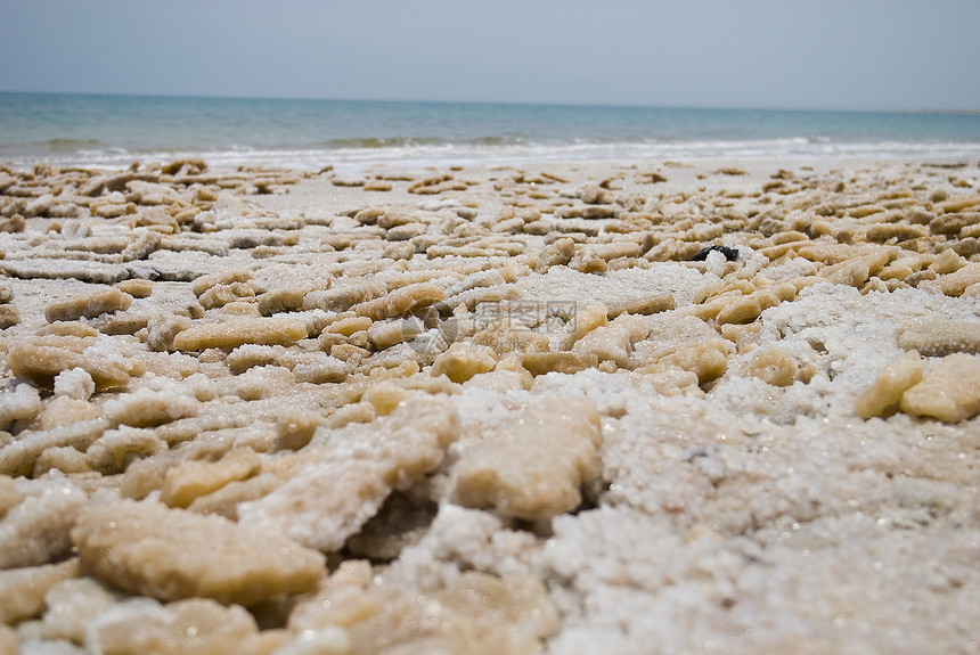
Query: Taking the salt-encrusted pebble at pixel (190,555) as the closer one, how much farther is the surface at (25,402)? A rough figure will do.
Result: The range offset of the surface at (25,402) beyond the salt-encrusted pebble at pixel (190,555) is 16 centimeters.
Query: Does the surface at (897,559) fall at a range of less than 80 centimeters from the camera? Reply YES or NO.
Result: YES.
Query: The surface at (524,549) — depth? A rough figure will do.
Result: From the viewpoint of this photo, the surface at (524,549) is 37 centimeters away.
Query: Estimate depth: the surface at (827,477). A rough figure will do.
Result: The estimated depth of the surface at (827,477) from the camera is 42 centimeters.
